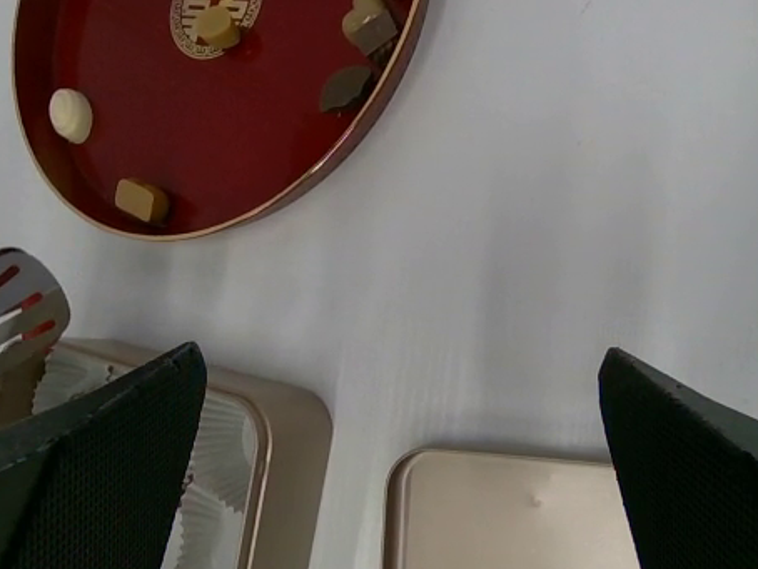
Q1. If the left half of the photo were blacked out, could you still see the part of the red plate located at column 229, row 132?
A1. no

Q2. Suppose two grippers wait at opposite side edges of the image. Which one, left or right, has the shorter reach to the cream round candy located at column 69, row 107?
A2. left

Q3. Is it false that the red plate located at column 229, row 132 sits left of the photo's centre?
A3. no

